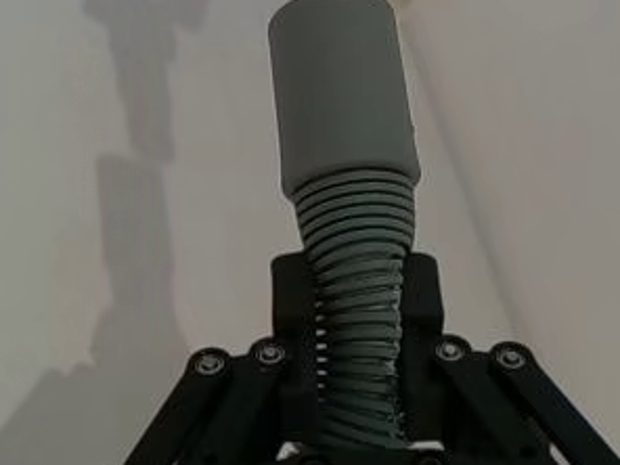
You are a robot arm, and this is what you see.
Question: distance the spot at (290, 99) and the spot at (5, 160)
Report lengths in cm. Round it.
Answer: 12 cm

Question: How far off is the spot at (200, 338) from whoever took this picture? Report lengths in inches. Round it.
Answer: 11 in

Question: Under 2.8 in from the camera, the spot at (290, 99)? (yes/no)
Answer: No

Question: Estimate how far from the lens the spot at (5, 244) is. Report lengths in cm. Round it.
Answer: 24 cm

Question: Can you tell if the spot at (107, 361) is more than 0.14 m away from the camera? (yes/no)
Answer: Yes

